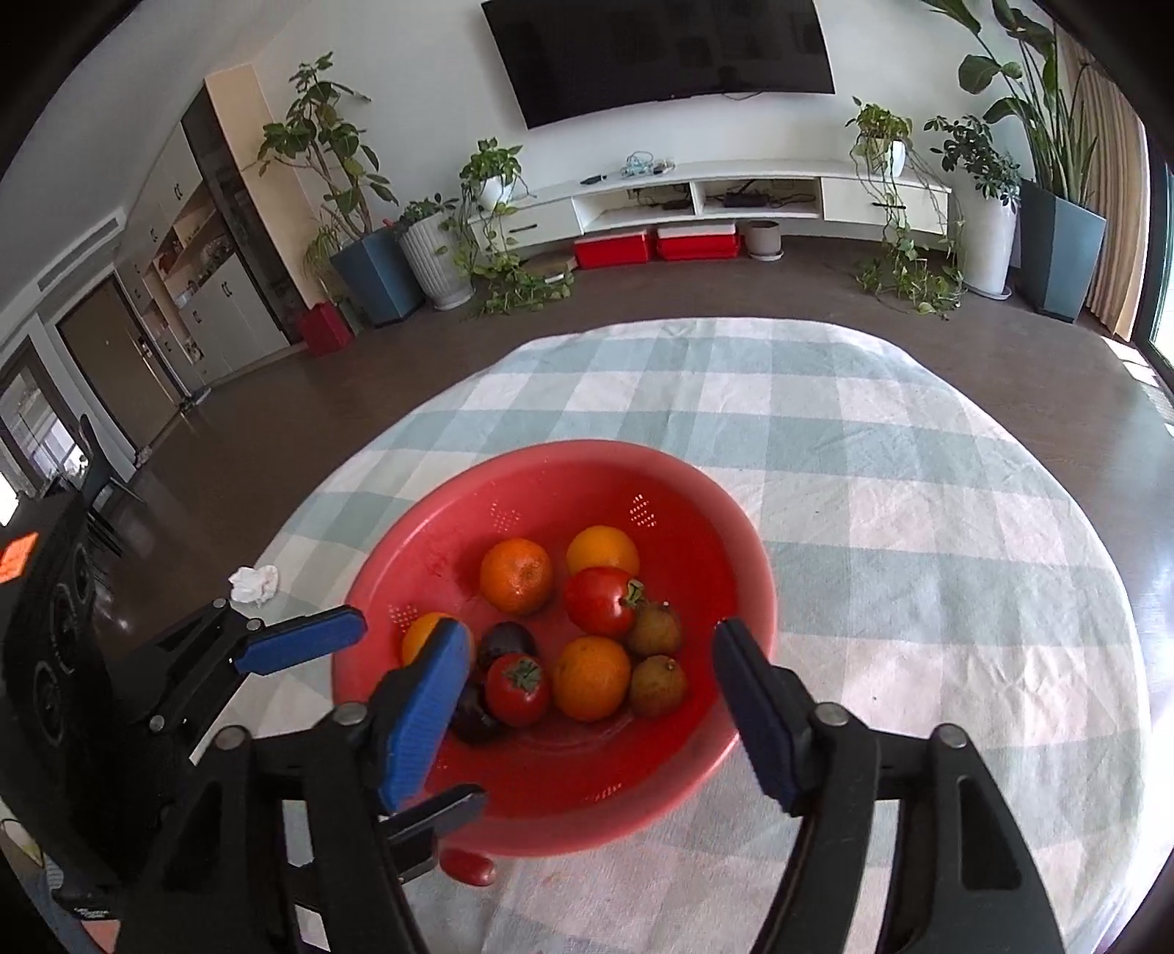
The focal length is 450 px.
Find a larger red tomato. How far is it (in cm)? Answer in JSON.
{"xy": [601, 597], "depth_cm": 18.6}
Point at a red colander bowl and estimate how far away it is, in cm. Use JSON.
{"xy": [569, 787], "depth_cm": 15.6}
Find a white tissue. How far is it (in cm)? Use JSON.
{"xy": [250, 584], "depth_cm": 29.2}
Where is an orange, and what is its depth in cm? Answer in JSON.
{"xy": [593, 671], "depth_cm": 17.6}
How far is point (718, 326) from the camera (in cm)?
38.7
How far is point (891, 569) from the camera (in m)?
0.197
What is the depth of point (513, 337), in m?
1.620
